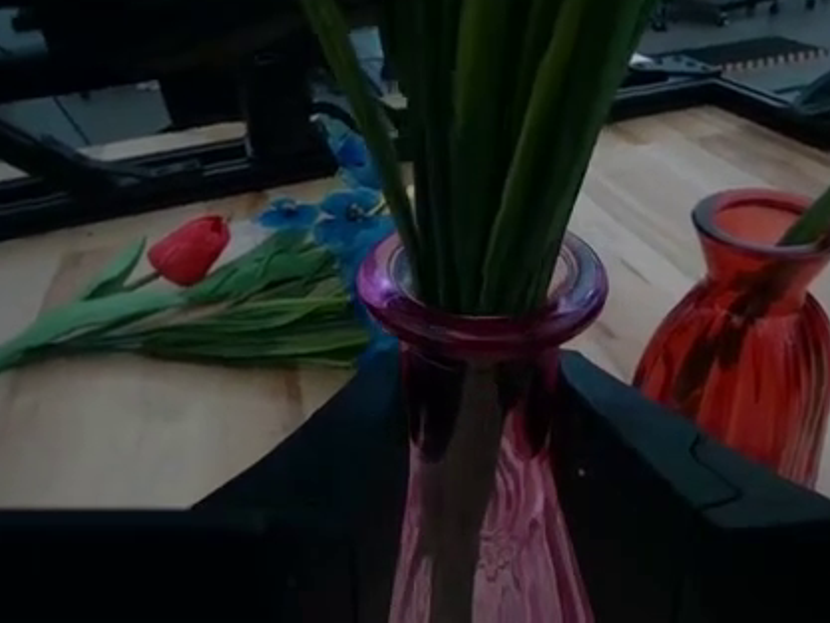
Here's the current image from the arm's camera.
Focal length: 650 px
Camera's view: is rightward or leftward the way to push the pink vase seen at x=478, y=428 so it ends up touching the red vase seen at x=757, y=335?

Rightward

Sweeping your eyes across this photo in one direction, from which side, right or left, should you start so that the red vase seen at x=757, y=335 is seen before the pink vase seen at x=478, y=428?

Right

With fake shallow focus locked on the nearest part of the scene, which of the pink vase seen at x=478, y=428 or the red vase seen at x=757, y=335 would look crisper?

The pink vase

